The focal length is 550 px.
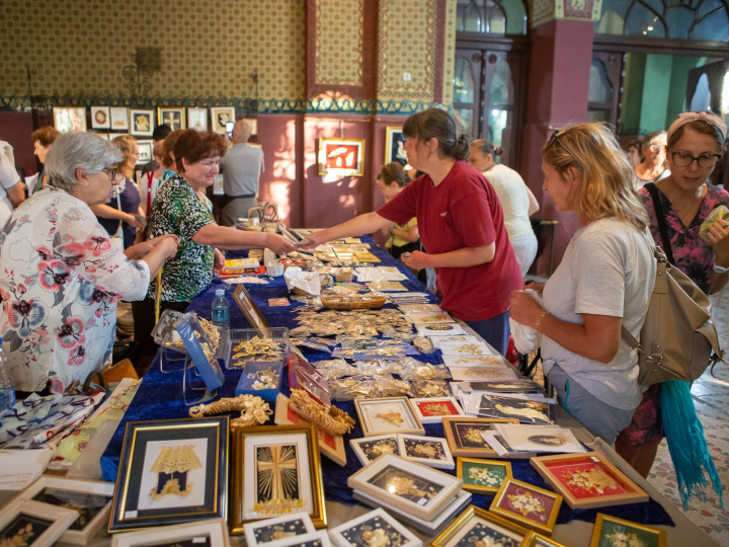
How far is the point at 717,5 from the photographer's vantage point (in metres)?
8.82

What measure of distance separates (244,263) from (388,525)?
3035 mm

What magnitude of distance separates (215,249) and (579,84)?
643cm

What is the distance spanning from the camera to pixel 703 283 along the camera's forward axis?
8.57ft

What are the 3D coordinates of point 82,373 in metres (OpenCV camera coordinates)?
(-1.15, 0.41, 2.21)

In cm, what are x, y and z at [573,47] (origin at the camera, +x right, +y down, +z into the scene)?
(295, -319, 789)

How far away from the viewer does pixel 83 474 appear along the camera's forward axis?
146 centimetres

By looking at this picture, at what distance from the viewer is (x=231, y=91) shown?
26.7ft

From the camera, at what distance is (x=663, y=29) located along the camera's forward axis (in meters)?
8.75

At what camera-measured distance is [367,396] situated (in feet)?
6.32

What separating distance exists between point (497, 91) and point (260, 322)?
753 centimetres

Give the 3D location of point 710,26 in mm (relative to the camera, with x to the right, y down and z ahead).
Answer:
(5439, -3882, 8871)

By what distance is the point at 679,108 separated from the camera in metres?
10.4

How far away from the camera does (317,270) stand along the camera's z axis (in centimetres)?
394

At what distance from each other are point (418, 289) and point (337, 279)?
21.9 inches

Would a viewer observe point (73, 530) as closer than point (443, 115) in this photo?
Yes

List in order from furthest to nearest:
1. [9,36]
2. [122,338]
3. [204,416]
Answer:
[9,36], [122,338], [204,416]

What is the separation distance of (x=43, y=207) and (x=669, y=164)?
2.63 m

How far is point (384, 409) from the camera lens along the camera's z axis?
5.96 feet

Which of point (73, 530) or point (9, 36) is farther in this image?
point (9, 36)

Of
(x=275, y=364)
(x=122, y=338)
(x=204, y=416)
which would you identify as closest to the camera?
(x=204, y=416)

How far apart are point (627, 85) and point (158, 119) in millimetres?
8605

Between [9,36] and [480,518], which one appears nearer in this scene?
[480,518]
